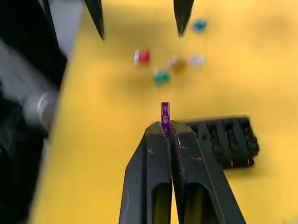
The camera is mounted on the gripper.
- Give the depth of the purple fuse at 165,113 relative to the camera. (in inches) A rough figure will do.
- 4 inches
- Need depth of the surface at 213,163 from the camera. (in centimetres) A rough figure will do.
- 7 centimetres
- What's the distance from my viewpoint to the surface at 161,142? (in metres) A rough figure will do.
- 0.07 metres
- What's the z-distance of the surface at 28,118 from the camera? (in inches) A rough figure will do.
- 13 inches
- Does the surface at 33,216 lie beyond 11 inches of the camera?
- No
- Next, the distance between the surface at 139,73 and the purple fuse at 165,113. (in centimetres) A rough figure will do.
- 13 centimetres
